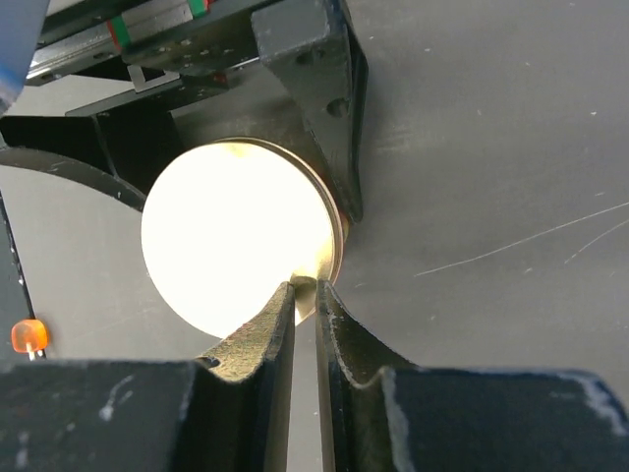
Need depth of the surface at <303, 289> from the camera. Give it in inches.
Approximately 5.9 inches
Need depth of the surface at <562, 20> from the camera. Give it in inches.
Approximately 6.7 inches
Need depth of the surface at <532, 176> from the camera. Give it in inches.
Approximately 7.3 inches
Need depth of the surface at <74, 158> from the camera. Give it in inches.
Approximately 5.6 inches
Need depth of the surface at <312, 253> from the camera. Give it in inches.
Approximately 5.8 inches
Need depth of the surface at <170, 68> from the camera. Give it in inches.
Approximately 4.9 inches
